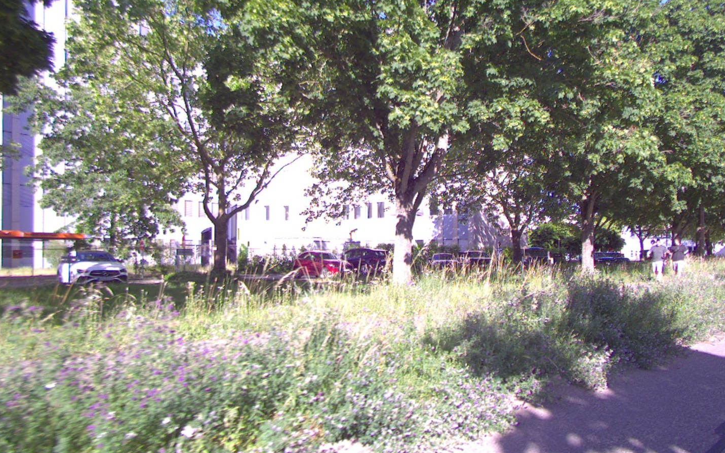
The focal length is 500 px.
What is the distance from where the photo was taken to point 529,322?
6173 millimetres

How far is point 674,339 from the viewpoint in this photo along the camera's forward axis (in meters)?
7.44

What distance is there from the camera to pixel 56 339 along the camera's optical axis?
248 inches

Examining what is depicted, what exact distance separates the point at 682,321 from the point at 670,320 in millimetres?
687

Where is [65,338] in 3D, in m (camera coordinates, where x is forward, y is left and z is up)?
(6.56, 3.89, -1.42)

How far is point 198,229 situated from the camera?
58.9 meters

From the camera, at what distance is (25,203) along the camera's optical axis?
149 ft

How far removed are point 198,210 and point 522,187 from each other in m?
48.4

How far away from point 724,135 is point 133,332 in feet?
64.2

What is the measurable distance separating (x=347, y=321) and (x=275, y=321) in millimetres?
1432

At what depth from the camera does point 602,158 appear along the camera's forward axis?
696 inches

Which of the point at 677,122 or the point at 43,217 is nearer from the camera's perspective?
the point at 677,122

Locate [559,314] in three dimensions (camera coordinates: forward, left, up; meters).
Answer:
(6.04, -2.39, -1.03)

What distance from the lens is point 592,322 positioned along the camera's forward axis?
653 cm

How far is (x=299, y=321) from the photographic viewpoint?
28.8ft

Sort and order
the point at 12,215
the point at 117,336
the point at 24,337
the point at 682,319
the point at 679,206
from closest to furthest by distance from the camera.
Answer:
the point at 24,337 < the point at 117,336 < the point at 682,319 < the point at 679,206 < the point at 12,215

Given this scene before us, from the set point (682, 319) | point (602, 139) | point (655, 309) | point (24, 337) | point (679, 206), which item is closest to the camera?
point (24, 337)

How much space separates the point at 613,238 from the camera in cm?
6482

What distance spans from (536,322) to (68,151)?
32344mm

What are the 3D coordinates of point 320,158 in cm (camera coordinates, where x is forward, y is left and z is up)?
(2969, 247, 383)

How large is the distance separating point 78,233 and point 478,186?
28236 millimetres

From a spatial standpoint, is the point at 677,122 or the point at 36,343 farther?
the point at 677,122

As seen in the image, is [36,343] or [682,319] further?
[682,319]
